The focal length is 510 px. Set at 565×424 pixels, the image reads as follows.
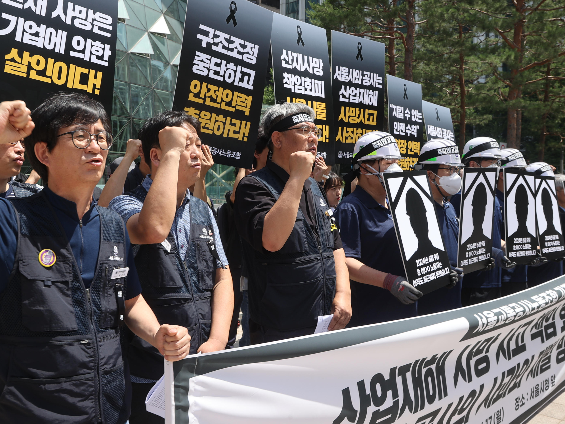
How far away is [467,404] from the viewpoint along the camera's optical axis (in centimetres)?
292

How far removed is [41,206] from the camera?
5.31 ft

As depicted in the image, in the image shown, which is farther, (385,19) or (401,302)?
(385,19)

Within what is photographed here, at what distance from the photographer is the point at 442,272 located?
3.30 meters

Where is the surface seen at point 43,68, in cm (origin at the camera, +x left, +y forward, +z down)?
(140, 295, -84)

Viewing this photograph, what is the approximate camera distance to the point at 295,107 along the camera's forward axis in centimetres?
285

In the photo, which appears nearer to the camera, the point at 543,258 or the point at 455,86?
the point at 543,258

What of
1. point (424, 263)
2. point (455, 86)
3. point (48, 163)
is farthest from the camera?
point (455, 86)

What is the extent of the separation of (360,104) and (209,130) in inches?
102

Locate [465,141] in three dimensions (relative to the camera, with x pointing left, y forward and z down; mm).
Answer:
(-11642, 31972, -4507)

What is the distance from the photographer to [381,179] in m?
3.39

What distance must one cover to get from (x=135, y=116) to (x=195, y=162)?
1705cm

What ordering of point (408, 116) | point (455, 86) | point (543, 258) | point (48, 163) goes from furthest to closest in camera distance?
point (455, 86)
point (408, 116)
point (543, 258)
point (48, 163)

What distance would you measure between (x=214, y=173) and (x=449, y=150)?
16.8 meters

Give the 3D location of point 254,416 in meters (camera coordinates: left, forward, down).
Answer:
(0.11, 1.91, 0.76)

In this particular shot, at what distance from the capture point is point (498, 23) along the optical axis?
16.6m

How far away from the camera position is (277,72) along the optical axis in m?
4.73

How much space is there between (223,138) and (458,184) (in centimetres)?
187

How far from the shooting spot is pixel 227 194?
3.44 meters

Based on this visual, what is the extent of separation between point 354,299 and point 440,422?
1.05 meters

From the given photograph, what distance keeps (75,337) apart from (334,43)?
480cm

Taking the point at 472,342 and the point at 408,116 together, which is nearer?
the point at 472,342

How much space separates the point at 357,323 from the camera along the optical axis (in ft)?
11.5
